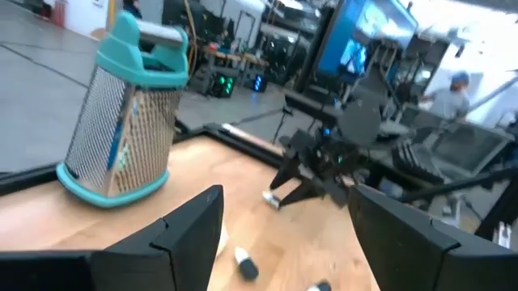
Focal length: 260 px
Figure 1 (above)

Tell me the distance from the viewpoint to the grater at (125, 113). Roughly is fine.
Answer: ~0.3 m.
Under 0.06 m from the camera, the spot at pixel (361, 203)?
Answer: No.
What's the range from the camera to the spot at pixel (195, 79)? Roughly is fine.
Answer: ~4.9 m.
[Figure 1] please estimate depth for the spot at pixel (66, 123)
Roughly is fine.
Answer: ~2.3 m.
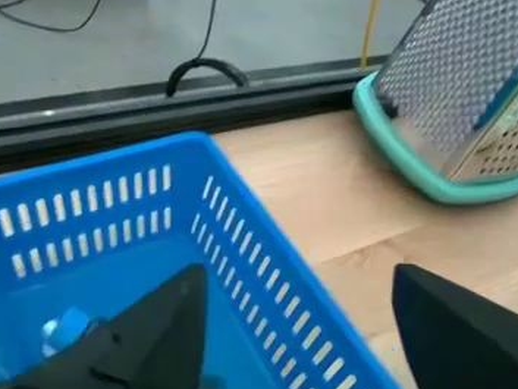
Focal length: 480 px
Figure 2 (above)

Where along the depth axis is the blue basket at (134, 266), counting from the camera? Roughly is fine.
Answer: ~0.2 m.
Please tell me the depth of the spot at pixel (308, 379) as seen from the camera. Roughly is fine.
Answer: ~0.2 m.
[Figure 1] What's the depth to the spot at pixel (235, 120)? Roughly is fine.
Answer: ~4.0 m.
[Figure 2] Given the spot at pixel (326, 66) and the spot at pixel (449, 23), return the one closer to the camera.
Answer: The spot at pixel (449, 23).
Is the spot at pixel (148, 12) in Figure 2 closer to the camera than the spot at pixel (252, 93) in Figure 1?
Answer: Yes.
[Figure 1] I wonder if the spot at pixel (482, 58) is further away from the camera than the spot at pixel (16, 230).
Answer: Yes.
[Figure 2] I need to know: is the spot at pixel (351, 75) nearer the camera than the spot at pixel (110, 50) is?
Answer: Yes.
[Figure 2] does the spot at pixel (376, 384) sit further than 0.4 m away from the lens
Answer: No.
